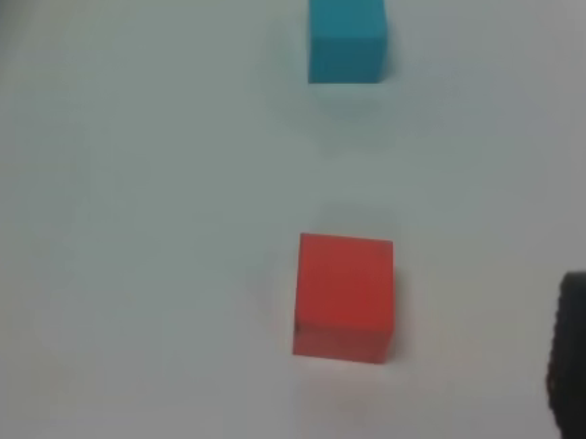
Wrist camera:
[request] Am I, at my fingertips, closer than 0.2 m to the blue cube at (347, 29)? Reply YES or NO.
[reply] NO
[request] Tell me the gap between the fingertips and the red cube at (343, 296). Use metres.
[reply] 0.221 m
